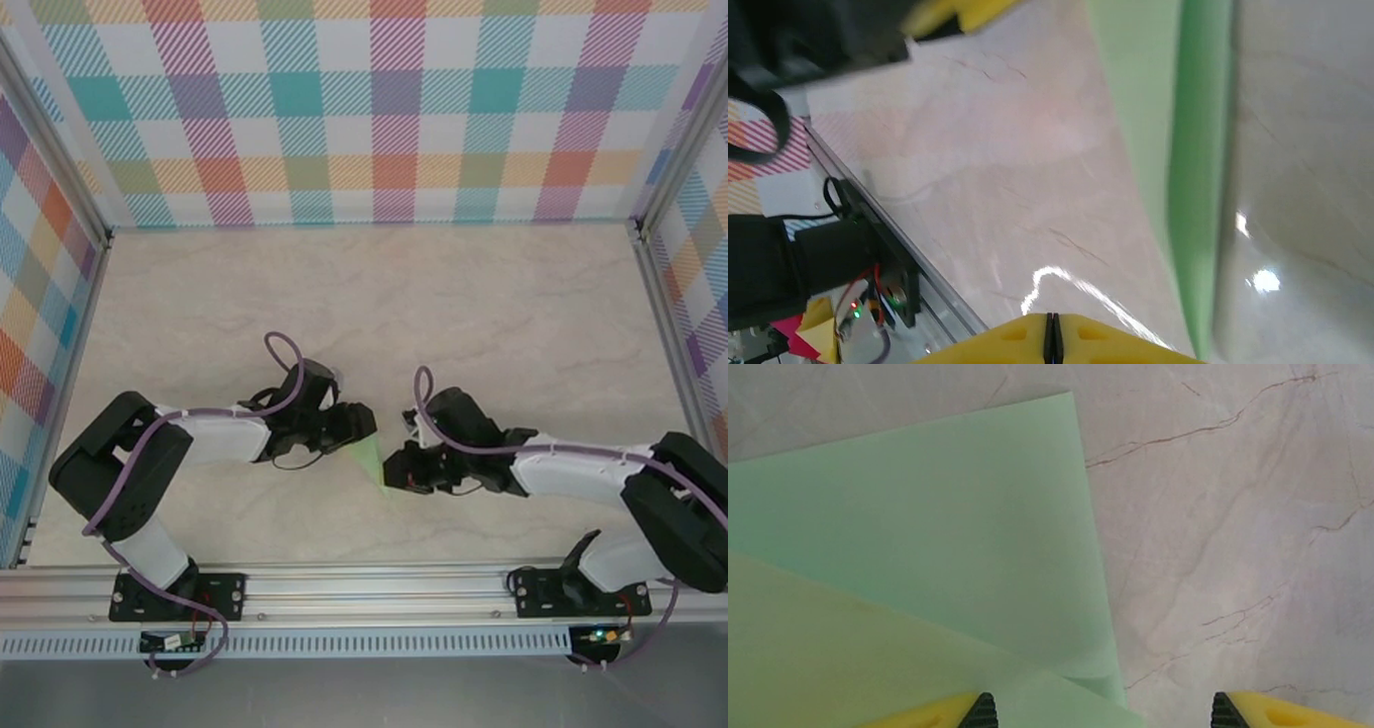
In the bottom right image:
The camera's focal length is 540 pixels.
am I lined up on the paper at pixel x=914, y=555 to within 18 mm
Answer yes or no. no
